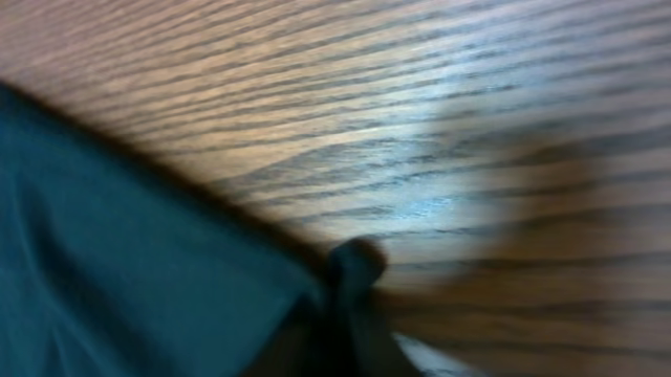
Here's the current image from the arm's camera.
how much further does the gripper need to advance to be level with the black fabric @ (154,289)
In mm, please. approximately 36 millimeters
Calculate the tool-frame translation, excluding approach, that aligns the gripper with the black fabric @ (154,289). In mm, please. 73 millimeters left; 24 millimeters down
